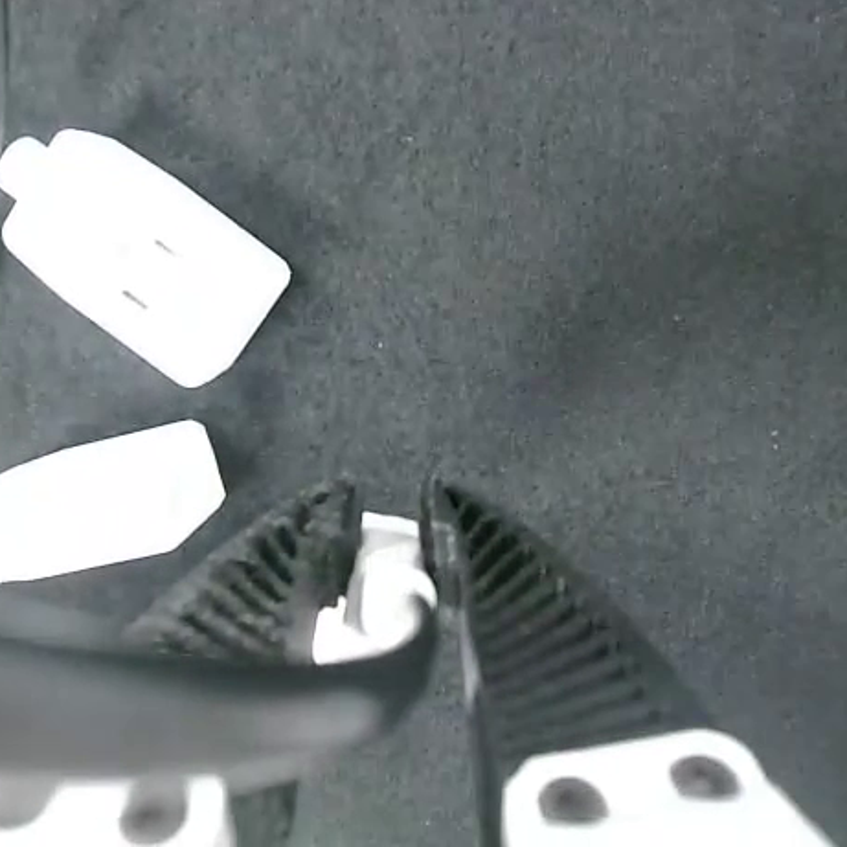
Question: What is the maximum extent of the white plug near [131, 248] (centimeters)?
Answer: Roughly 6.1 cm.

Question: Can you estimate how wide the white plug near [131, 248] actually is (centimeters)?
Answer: Roughly 3.2 cm.

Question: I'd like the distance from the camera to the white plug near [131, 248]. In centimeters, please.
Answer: Roughly 16.2 cm.

